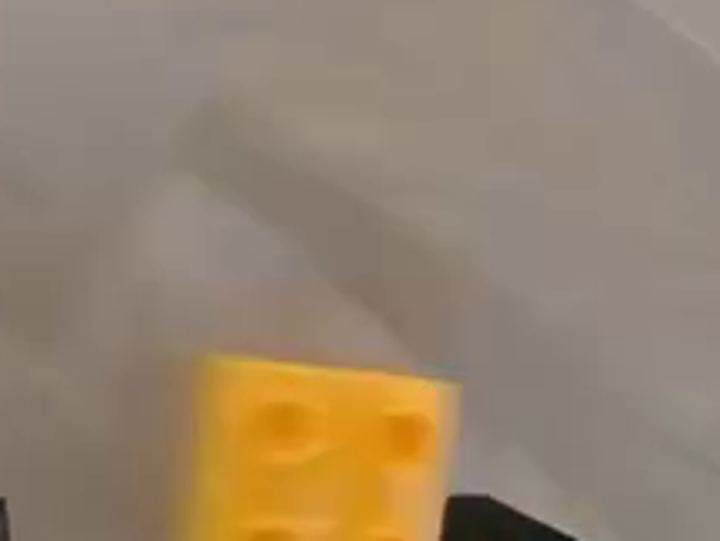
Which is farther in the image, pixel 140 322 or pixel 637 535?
pixel 637 535

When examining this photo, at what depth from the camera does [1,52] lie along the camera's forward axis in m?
0.141

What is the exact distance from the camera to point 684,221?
17.5 centimetres

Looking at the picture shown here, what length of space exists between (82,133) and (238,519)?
55 millimetres

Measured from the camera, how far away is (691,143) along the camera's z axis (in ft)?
0.574

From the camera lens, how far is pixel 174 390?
0.150 m

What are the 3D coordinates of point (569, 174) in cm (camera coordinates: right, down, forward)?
(2.9, -1.3, 16.9)

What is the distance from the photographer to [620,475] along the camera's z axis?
17.3cm

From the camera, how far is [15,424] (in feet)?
0.467

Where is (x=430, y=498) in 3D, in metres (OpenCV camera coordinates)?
(0.009, 0.029, 0.142)

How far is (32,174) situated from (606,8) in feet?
0.280

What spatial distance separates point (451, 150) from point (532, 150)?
0.040ft

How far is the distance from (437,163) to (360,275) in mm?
19

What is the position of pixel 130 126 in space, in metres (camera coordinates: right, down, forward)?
(-0.031, -0.020, 0.147)

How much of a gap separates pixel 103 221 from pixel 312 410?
0.039 metres

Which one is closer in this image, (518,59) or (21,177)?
(21,177)

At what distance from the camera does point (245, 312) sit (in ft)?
0.502

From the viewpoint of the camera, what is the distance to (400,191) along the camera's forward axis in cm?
16.0

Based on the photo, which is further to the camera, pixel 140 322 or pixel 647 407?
pixel 647 407

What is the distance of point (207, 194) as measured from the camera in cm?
15.1
